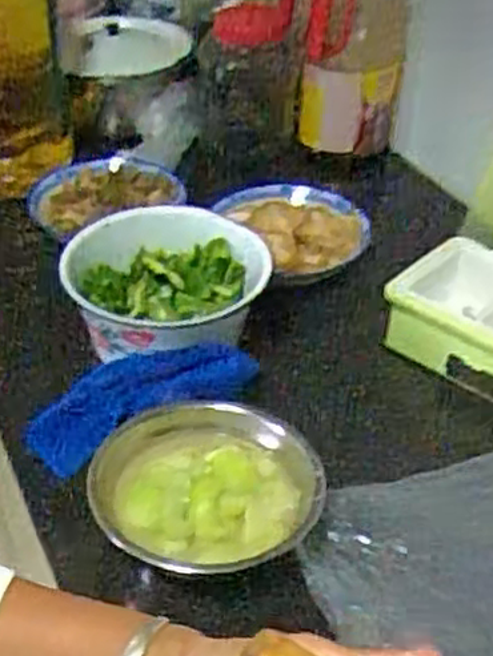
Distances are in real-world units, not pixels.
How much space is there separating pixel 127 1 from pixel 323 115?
435 mm

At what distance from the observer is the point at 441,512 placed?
2.237ft

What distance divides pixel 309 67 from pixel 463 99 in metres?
0.19

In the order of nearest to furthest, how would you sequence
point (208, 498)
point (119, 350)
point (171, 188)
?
point (208, 498) < point (119, 350) < point (171, 188)

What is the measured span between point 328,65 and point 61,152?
345 mm

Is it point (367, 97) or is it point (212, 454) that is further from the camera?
point (367, 97)

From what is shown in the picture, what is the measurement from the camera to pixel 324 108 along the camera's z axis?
1.18m

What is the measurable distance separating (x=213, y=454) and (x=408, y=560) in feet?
0.55

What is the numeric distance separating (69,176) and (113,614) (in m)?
0.75

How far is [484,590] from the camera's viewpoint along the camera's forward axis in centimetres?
63.3

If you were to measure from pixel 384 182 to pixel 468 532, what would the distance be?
1.953 ft

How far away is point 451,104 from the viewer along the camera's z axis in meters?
1.16

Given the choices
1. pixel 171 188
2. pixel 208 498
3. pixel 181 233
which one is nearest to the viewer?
pixel 208 498

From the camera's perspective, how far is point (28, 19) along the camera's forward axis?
3.558 feet

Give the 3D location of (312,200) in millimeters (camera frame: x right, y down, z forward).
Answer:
(70, -140, 1035)

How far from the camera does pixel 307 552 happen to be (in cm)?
64.5

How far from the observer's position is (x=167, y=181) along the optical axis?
1.04m

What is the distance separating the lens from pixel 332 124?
1202 millimetres

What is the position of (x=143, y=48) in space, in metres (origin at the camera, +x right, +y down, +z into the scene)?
(-0.144, -0.367, 1.219)

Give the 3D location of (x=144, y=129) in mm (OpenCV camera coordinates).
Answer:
(-136, -252, 1162)

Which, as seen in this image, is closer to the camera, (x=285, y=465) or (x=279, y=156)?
(x=285, y=465)

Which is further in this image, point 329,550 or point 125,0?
point 125,0

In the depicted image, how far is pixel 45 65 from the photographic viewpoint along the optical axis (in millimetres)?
1137
